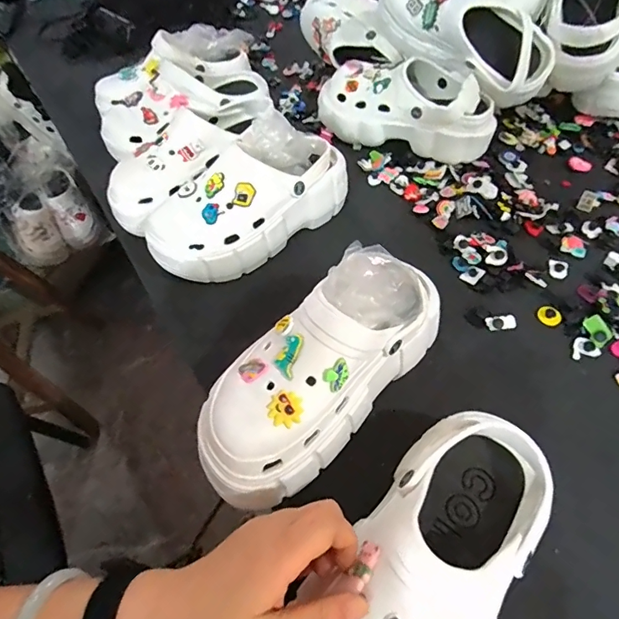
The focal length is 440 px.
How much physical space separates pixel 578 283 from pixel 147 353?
48.30 inches

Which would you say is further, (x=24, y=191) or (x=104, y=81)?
(x=24, y=191)

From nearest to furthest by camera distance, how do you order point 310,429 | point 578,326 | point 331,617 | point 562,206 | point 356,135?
point 331,617
point 310,429
point 578,326
point 562,206
point 356,135

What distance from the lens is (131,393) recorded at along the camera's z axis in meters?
1.347

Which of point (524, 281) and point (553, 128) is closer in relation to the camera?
point (524, 281)

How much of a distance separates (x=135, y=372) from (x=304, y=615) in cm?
124.7

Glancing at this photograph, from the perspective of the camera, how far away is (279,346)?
14.23 inches

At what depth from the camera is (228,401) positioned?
356 mm

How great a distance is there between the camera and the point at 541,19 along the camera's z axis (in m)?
0.624

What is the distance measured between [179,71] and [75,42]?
36.2 cm

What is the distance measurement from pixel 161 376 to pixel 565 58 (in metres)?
1.238

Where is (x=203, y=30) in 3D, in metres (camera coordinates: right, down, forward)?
(-0.162, -0.426, 0.676)

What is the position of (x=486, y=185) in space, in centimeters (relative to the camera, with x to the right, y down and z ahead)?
(24.2, -16.9, 60.4)

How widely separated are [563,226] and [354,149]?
0.312m

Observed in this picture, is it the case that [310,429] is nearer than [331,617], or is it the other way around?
[331,617]

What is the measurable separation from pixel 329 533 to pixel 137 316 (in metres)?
1.304

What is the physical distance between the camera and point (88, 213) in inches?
51.01

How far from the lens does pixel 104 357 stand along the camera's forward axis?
1.392m

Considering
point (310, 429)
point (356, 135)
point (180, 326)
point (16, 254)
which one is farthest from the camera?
point (180, 326)

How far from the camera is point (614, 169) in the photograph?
2.043 ft

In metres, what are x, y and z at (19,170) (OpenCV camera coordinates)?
(-0.822, -0.393, 1.254)

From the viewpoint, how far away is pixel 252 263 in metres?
0.531

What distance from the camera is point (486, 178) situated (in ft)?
2.002
